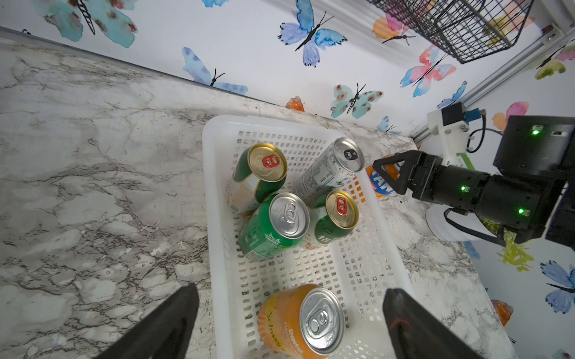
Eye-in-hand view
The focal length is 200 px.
How far left or right of the fingertips is the white basket at (356,267)?
[A] right: 11.5 cm
[B] left: 11.5 cm
[A] right: 11.5 cm
how much left or right till im lined up with the silver can at (338,165)
[A] left: 6.5 cm
[B] right: 6.5 cm
[B] right: 6.5 cm
Find the left/right offset of the bright green can at (274,231) relative to the tips of the gripper. Report lengths in cm.
Left: 1.7 cm
For pointing straight at the orange can at (300,318), is the needed shift up or down in the camera frame?
[A] down
[B] up
[A] down
If the gripper moves 10 cm in the direction it points, is it still short of the white basket at (356,267), or not?
[A] No
[B] Yes
[B] Yes
How far does the hand need to go straight ahead to be even with the silver can at (338,165)?
[A] 9.5 cm
[B] 2.4 cm
[C] 4.8 cm
[D] 18.8 cm
[D] 18.8 cm
Sideways adjustment for the orange can at (300,318) in cm?
Right: 1.0 cm
